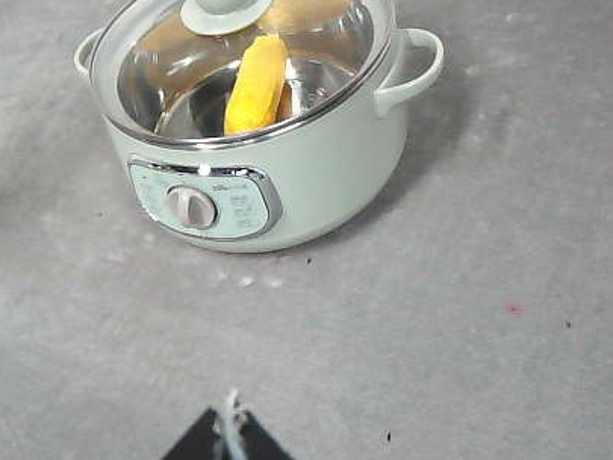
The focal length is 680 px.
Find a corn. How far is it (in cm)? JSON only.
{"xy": [259, 82], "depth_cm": 51.4}
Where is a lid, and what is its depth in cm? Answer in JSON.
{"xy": [259, 44], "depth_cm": 52.7}
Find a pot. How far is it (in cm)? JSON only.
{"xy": [259, 180], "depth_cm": 48.0}
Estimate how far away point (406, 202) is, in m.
0.567
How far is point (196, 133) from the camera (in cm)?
61.9
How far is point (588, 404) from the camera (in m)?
0.437
